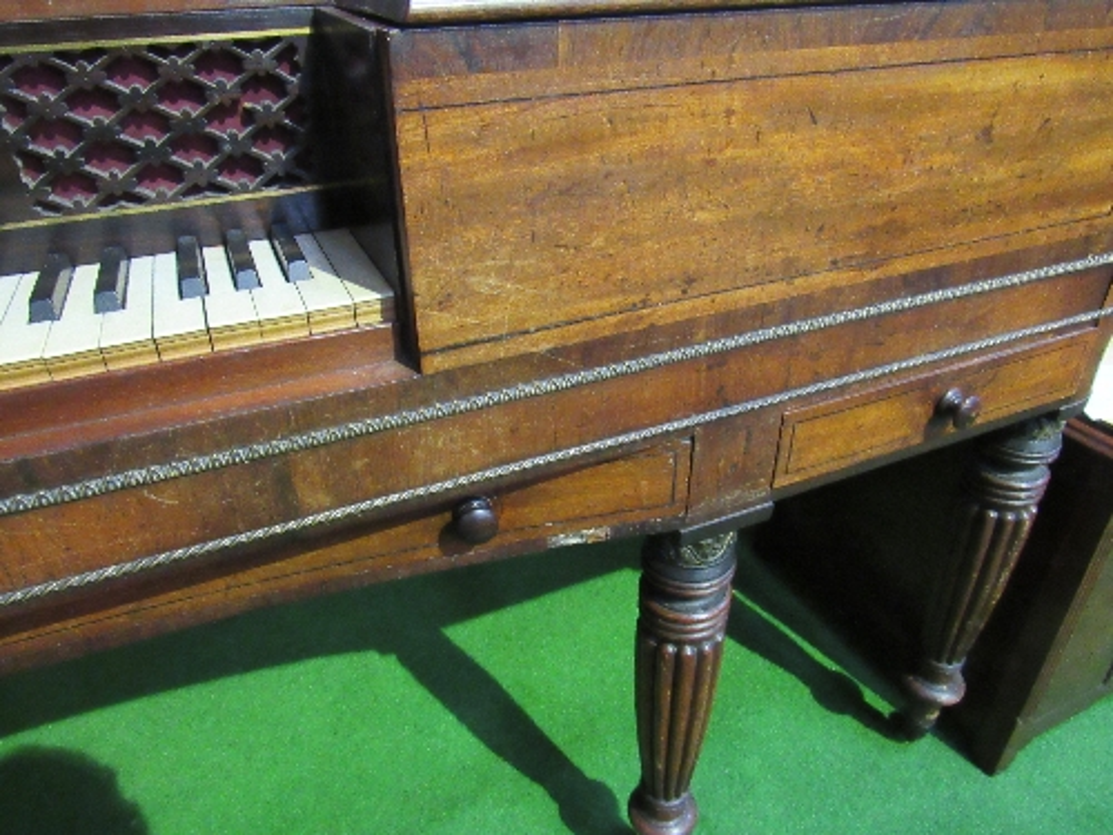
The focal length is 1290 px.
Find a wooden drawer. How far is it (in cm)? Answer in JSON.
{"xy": [920, 408], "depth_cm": 153.9}
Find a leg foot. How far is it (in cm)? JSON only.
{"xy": [980, 562], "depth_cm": 184.6}
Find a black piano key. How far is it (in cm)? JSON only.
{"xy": [50, 290], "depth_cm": 119.9}
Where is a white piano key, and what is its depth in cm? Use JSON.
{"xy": [76, 330], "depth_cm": 114.5}
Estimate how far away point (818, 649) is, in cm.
233.6
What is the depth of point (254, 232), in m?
1.362
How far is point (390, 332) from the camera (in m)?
1.211
